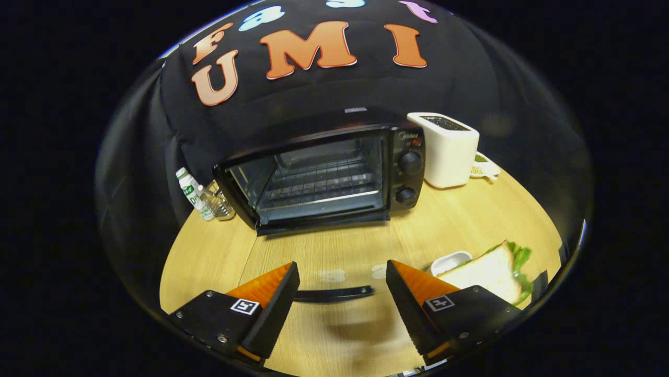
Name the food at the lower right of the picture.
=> It is a sandwich with green leaves sticking out of it.
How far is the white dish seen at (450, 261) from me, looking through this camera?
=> 0.184 m
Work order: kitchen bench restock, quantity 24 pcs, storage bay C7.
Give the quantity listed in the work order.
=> 24 pcs
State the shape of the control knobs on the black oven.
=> The knobs are round.
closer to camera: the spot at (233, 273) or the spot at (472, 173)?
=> the spot at (233, 273)
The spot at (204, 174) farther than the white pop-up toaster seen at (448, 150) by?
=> 0.462 m
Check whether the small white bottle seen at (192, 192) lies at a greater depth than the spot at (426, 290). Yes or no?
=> yes
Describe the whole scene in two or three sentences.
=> A wide-angle view shows a black toaster oven on a light wooden table, with a white appliance to its right and bottles to its left. A sandwich with green leaves sits at the lower right, and colourful letters are fixed to the dark backdrop behind. Two black and orange gripper fingers reach in from the bottom.
